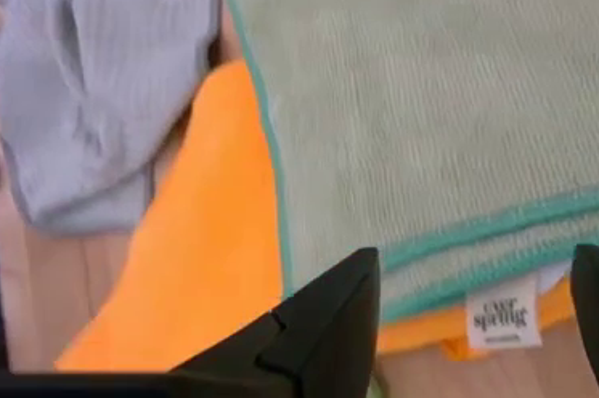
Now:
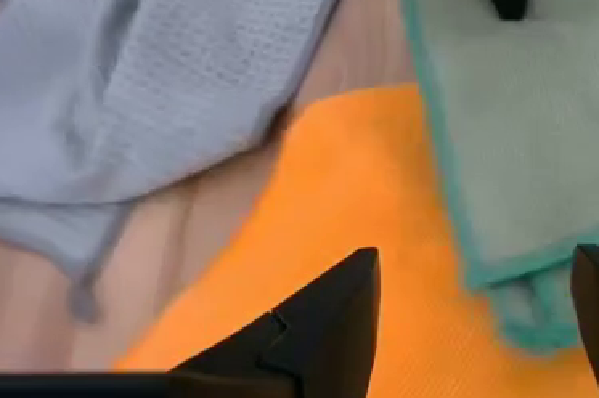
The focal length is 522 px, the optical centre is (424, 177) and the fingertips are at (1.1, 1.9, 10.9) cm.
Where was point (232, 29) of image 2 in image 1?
out of view
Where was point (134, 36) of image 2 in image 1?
[81, 36]
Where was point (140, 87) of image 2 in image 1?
[108, 75]
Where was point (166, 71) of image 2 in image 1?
[119, 53]
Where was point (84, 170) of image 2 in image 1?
[105, 155]
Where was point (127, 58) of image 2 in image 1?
[87, 56]
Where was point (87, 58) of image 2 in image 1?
[64, 72]
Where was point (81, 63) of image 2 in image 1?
[65, 79]
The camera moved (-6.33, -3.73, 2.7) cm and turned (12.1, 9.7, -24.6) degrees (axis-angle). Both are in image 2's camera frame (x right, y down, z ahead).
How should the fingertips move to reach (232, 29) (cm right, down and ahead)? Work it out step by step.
Same point in image 1: out of view, so can't triangulate
Depth ~ 27.8 cm
Right of the camera = (x - centre x) * depth / focal length = (232 - 424) * 27.8 / 522 = -10.2 cm
Down from the camera = (y - centre y) * depth / focal length = (29 - 177) * 27.8 / 522 = -7.9 cm
From the fingertips = (right, down, depth) - fingertips = (-10.2, -7.9, 27.8) - (1.1, 1.9, 10.9) = (-11.3, -9.8, 16.9) cm
Between the fingers? no
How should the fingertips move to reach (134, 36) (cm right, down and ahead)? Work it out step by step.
Same point in image 1: (81, 36)
Lens distortion: small
Corrected for the turn = (81, 36) rotated by (-12.1, -9.7, 24.6) degrees = (46, -18)
Disparity in x = 46 - 134 = -88 px
Pixels from centre = 46 - 424 = -378 px
Depth = (focal length * move right - pixels from centre * move ahead) / disparity = (522 * (-6.33) - (-378) * 2.7) / (-88) = (-3304.26 - (-1020.6)) / (-88) = -2283.66 / (-88) = 26.0 cm
Right of the camera ~ -14.6 cm
Down from the camera ~ -7.1 cm
From the fingertips = (right, down, depth) - fingertips = (-14.6, -7.1, 26.0) - (1.1, 1.9, 10.9) = (-15.7, -9.0, 15.1) cm
Between the fingers? no
